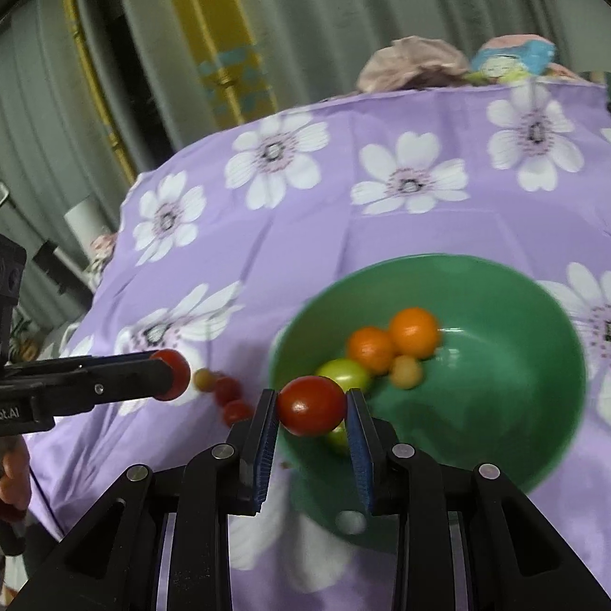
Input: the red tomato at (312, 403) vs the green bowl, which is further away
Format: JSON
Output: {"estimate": "green bowl"}
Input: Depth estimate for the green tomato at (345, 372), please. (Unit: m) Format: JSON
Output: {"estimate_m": 0.215}
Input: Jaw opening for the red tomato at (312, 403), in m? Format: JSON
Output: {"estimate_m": 0.027}
